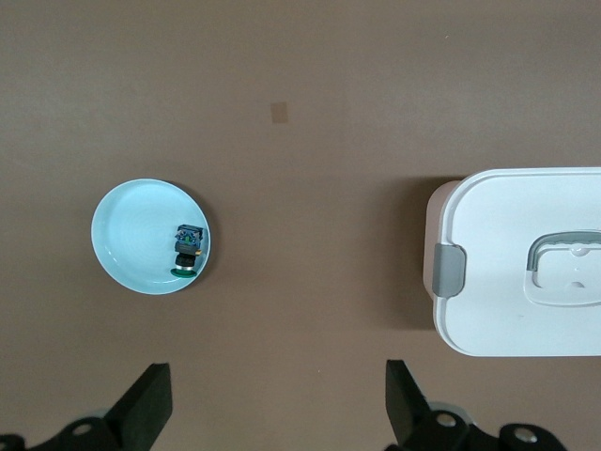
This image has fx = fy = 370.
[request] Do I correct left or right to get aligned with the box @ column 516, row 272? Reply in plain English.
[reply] I'd say right.
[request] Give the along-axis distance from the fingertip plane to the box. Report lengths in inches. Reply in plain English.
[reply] 10.5 inches ahead.
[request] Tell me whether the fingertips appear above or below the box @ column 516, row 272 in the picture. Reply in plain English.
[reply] In the picture, the fingertips are below the box @ column 516, row 272.
